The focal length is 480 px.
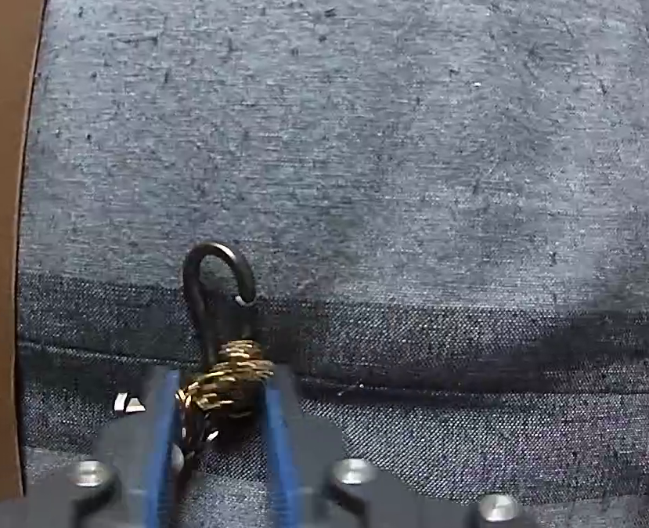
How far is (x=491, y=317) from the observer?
0.381 feet

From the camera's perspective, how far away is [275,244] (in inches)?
4.57

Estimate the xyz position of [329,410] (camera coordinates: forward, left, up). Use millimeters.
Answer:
(115, -2, -36)

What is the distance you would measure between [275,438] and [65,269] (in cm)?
7.1

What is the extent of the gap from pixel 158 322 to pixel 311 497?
0.06 m

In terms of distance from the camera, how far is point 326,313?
0.12 meters

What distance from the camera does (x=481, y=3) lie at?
0.393 feet

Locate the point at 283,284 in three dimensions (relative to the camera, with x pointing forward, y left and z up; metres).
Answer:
(0.116, 0.010, -0.005)

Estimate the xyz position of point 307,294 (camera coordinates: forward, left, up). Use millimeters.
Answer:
(116, 4, -7)

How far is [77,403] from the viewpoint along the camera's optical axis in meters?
0.11

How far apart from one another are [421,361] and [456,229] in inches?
1.31

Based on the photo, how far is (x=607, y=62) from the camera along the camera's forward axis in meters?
0.12

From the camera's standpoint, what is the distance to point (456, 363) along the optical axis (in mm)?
116

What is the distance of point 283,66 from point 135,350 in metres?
0.08

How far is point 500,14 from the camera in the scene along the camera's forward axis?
4.70 inches

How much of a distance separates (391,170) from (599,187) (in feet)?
0.20

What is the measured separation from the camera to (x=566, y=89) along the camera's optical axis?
11.9cm

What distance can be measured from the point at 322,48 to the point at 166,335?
3.33 inches
